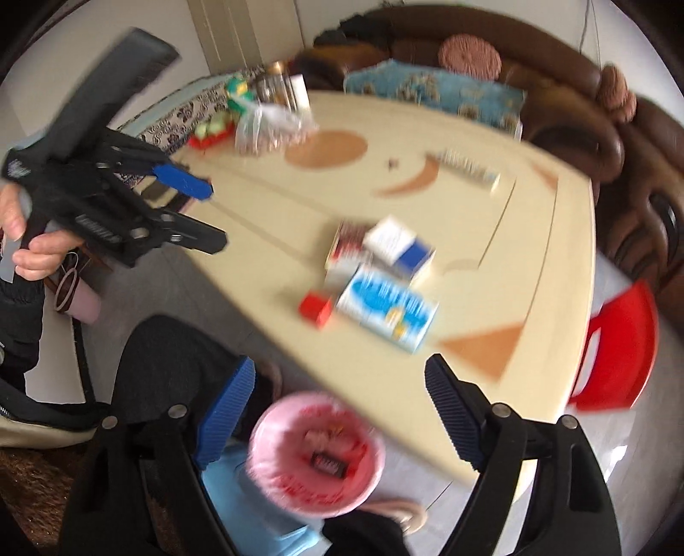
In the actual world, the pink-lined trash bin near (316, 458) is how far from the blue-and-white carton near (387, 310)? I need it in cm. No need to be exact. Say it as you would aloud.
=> fifty-two centimetres
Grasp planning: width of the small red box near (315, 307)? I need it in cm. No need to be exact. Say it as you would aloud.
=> four centimetres
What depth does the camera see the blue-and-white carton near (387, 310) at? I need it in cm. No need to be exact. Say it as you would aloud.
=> thirty-one centimetres
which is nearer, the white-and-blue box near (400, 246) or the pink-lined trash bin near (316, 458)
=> the white-and-blue box
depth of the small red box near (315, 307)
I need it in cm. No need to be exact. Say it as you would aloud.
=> thirty-two centimetres
